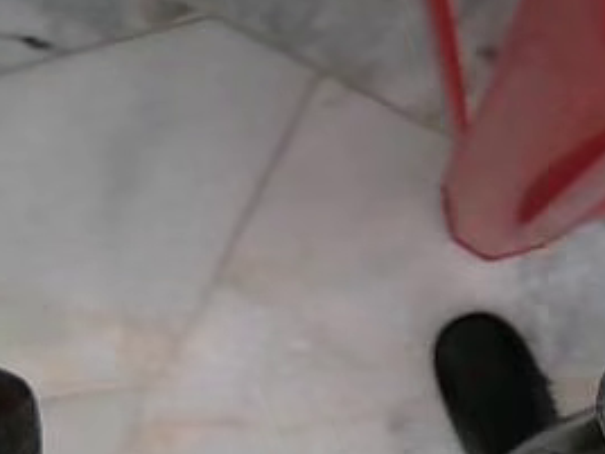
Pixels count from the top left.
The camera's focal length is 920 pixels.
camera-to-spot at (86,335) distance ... 68.0 cm
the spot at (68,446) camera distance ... 67.8 cm
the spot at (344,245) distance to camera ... 65.7 cm
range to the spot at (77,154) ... 68.6 cm
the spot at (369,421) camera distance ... 64.8 cm
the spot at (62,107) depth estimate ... 68.9 cm
